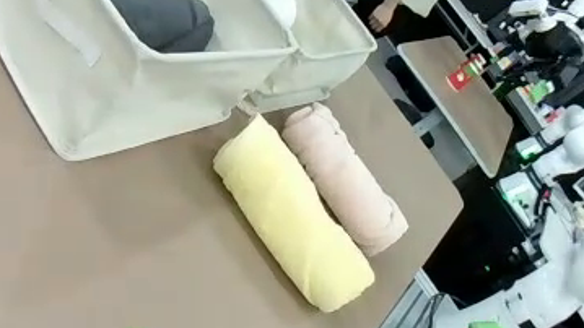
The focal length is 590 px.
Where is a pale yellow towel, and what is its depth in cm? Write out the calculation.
Pixel: (290, 213)
Opposite edges: (234, 136), (349, 300)
Size in pixels = sqrt((349 - 234)**2 + (300 - 136)**2) = 200 px
Real size ~ 20.6 cm
Distance from the camera = focal length * real size / size in pixels = 590 * 20.6 / 200 = 60.8 cm
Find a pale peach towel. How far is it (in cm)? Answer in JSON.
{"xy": [345, 176], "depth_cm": 75.4}
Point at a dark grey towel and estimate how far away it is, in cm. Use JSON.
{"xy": [165, 15], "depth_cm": 60.5}
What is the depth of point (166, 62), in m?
0.451
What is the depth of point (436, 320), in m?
1.144
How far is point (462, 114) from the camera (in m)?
2.374
